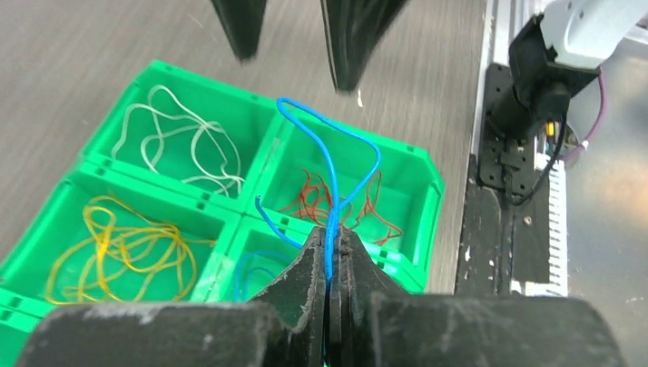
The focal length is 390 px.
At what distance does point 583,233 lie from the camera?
1.493 feet

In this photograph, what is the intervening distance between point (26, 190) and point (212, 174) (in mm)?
179

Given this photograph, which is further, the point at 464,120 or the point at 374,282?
the point at 464,120

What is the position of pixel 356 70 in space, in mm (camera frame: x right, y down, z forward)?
(18, -64, 221)

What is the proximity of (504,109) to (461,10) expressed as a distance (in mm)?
219

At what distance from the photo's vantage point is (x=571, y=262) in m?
0.437

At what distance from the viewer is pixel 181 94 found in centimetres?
40.9

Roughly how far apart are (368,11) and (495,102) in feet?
1.168

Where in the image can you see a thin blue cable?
[330,165]

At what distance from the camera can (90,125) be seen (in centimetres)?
44.0

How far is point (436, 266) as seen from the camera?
1.371 ft

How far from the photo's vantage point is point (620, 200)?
48.2 centimetres

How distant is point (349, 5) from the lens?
193mm

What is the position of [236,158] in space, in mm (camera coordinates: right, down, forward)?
(-96, -28, 441)

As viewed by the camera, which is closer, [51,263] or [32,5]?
[51,263]

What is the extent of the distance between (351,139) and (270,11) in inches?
10.57

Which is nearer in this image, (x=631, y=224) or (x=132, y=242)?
(x=132, y=242)

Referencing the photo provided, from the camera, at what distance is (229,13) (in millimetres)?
252
